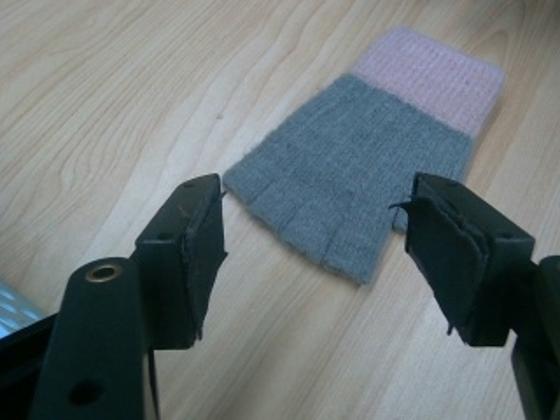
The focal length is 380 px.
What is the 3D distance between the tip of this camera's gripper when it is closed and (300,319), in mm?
85

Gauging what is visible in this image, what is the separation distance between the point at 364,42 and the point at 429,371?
0.202 meters

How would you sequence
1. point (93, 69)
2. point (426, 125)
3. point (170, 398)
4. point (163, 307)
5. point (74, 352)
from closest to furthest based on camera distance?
1. point (74, 352)
2. point (163, 307)
3. point (170, 398)
4. point (426, 125)
5. point (93, 69)

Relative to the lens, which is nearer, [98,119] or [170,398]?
[170,398]

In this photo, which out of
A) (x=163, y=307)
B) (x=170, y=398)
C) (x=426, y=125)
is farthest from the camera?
(x=426, y=125)

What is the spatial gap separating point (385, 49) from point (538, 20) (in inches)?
5.01

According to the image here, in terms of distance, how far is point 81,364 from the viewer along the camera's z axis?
54 millimetres

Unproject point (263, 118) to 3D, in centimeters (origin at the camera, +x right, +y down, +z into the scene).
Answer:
(-1.0, -5.5, 22.7)

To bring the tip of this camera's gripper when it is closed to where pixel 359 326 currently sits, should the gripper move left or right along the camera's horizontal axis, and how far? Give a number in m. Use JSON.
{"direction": "right", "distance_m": 0.025}

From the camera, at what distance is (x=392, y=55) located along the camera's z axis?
0.223 m

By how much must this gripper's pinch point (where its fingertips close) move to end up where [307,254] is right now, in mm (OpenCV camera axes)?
(0, 20, 74)

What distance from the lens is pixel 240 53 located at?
0.812 ft

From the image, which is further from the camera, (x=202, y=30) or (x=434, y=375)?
(x=202, y=30)

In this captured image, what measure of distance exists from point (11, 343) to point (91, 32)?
24.9 cm

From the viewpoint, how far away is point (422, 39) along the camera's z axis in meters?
0.226

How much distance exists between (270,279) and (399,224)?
7.1 cm

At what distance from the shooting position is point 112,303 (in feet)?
0.215

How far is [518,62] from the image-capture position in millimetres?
243

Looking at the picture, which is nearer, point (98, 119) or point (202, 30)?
point (98, 119)

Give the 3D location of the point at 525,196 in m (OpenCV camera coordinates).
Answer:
(0.136, -0.007, 0.205)

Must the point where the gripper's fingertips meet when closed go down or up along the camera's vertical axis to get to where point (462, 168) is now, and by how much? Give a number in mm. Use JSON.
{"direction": "up", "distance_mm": 24}

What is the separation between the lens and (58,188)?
0.209 metres

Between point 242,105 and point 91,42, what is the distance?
0.373 ft

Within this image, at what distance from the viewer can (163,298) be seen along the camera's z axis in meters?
0.079

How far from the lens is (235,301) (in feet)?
0.603

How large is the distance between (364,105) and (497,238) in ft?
0.511

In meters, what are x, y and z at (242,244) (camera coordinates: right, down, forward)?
(-0.019, 0.017, 0.195)
